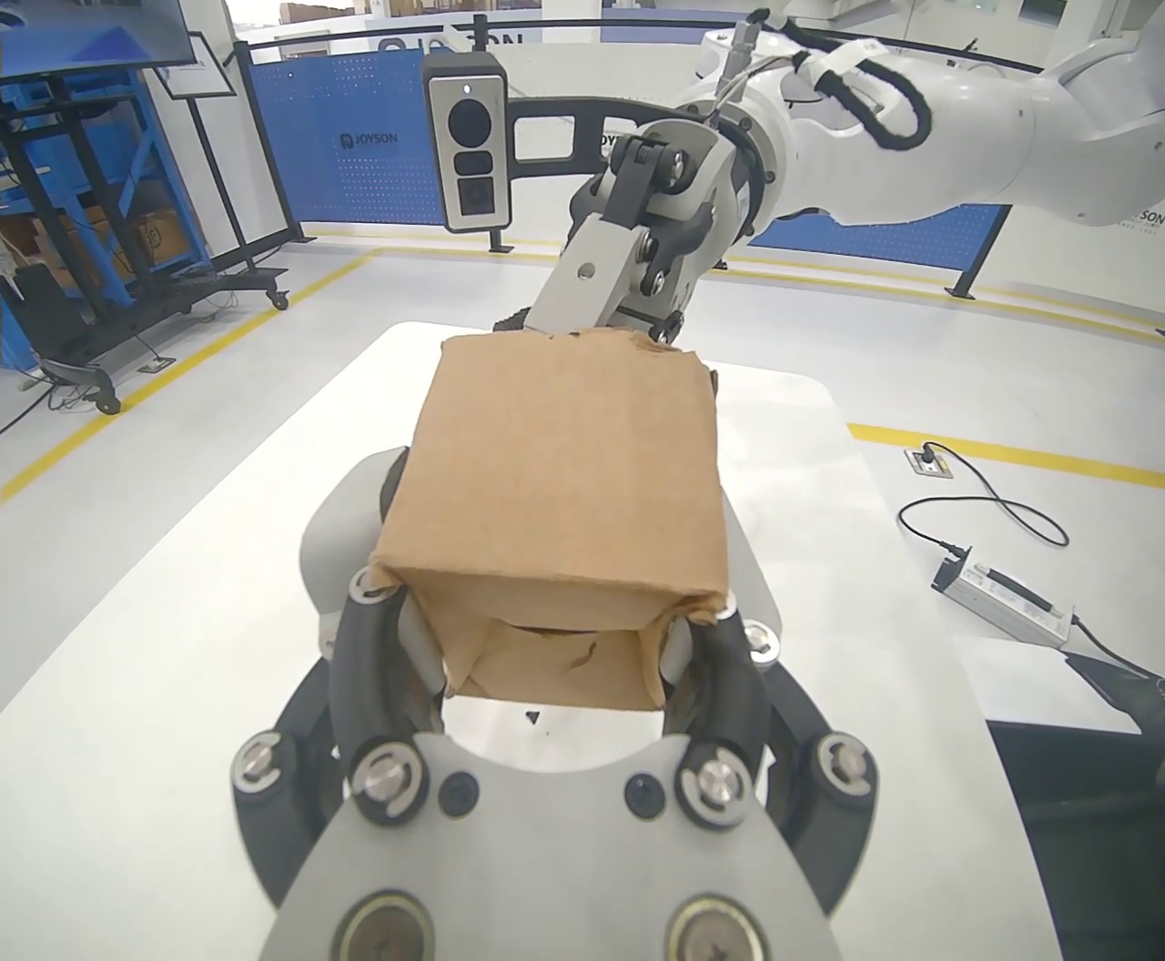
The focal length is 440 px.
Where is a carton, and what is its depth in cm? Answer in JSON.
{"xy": [555, 475], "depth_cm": 9.7}
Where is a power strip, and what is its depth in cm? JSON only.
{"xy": [1002, 595], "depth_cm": 93.6}
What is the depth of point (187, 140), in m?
2.141
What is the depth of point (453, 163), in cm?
18.9
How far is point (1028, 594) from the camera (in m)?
0.927
